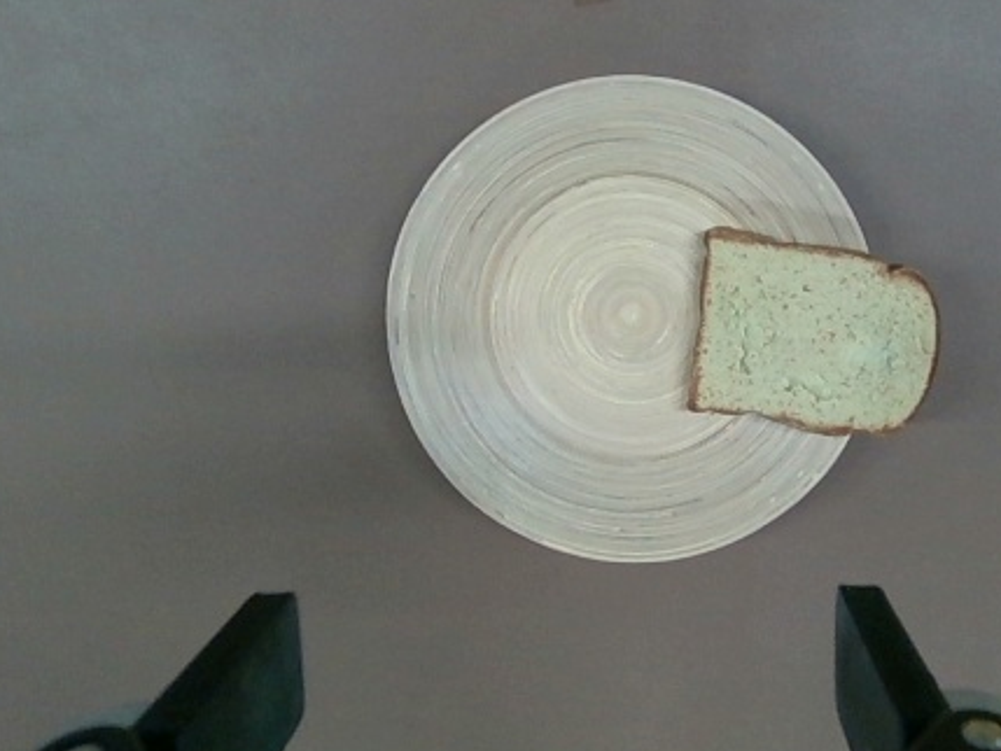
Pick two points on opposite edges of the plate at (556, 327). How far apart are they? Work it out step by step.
Physical size ≈ 30.9 cm
Opposite edges: (597, 560), (643, 75)
Apparent size = √((643 - 597)² + (560 - 75)²) = 487 px
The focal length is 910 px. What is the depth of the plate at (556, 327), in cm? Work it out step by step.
Distance from the camera = focal length × physical size / apparent size = 910 × 30.9 / 487 = 57.7 cm
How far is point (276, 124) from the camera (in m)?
0.579
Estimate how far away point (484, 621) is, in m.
0.619
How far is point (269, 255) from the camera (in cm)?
59.0
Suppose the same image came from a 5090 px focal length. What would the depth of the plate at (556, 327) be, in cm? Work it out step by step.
Distance from the camera = focal length × physical size / apparent size = 5090 × 30.9 / 487 = 323.0 cm
